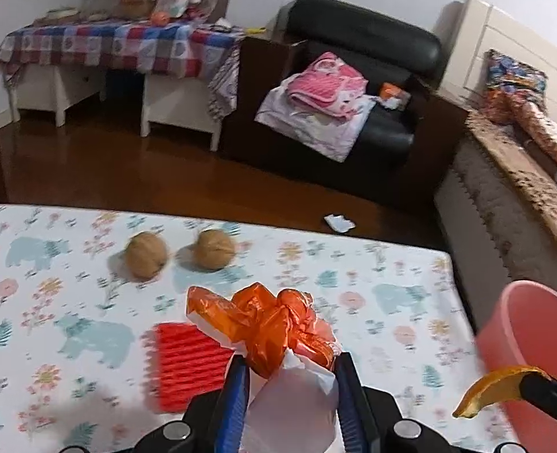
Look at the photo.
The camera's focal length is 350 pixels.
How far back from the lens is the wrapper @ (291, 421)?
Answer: I'd estimate 0.10 metres.
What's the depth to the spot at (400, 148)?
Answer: Roughly 1.31 metres from the viewpoint.
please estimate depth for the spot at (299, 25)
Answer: That's 1.59 metres.
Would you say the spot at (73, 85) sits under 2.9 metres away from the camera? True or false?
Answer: true
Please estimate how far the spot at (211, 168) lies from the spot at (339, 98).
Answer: approx 0.58 metres
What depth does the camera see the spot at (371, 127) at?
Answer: Around 1.30 metres.
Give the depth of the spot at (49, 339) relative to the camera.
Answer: Close to 0.21 metres.
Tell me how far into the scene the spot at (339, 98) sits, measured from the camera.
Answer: Estimated at 1.23 metres.
